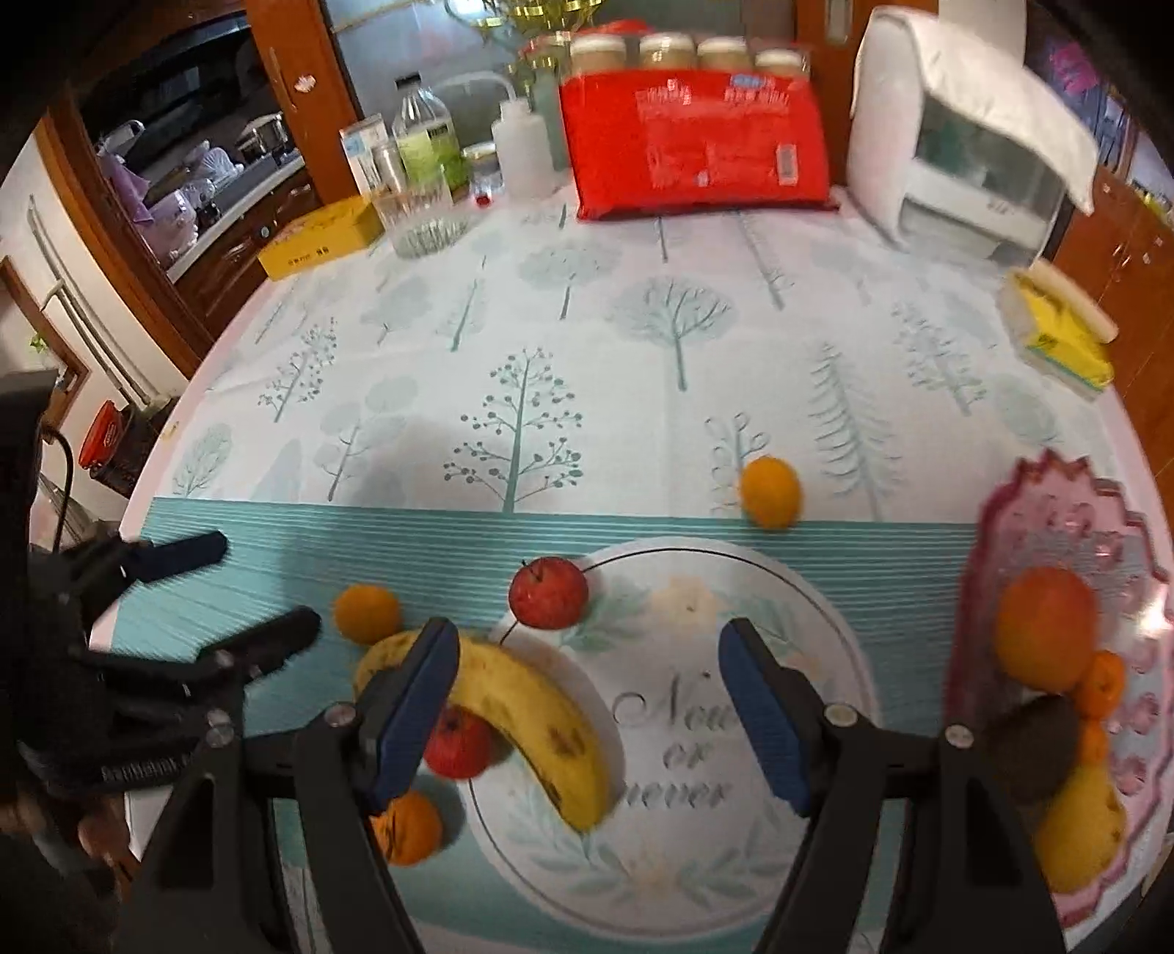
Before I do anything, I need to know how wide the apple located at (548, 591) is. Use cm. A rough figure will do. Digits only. 4
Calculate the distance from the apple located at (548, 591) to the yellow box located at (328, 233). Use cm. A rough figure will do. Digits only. 53
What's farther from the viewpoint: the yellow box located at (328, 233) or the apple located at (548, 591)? yellow box
